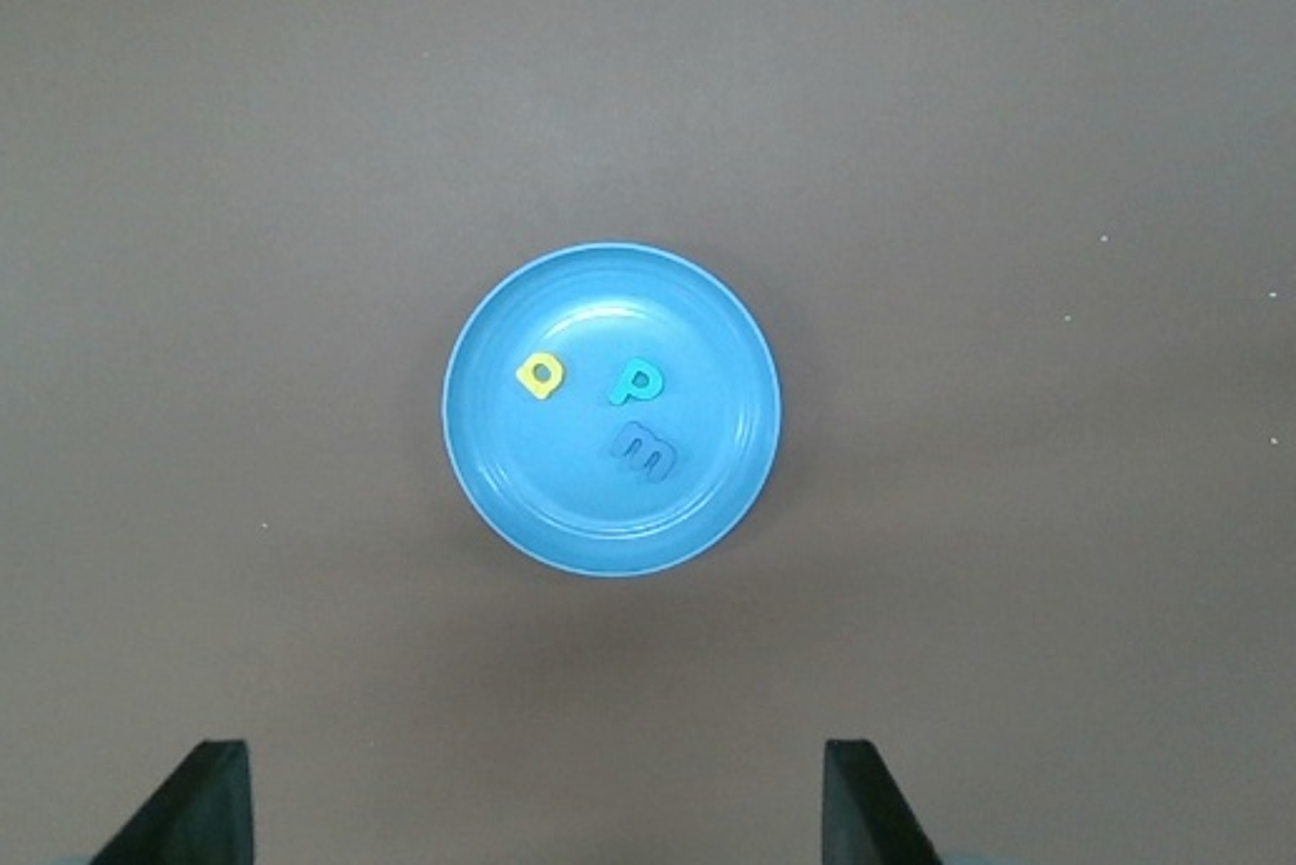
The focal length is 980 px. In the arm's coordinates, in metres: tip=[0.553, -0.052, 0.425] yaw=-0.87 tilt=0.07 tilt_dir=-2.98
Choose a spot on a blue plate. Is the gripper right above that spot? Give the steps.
Blue plate: pixel (612, 409)
Spot straight below the gripper: (611, 393)
Gap right in the image ≈ 0.001 m
Gap up in the image ≈ -0.010 m
Image right, in the arm's axes = (cos(yaw), sin(yaw)) = (cos(-0.87), sin(-0.87)) = (0.645, -0.764)
Image up, in the arm's axes = (-sin(yaw), cos(yaw)) = (0.764, 0.645)
Move = gap right * image right + gap up * image up = 0.001 * (0.645, -0.764) + (-0.010) * (0.764, 0.645) = (-0.007, -0.007) m
Goal = tip + move = (0.553, -0.052) + (-0.007, -0.007) = (0.546, -0.059) m
Length of the move = sqrt((-0.007)^2 + (-0.007)^2) = 0.010 m
Lined up (within 0.02 m)? 0.010 < 0.02, so yes
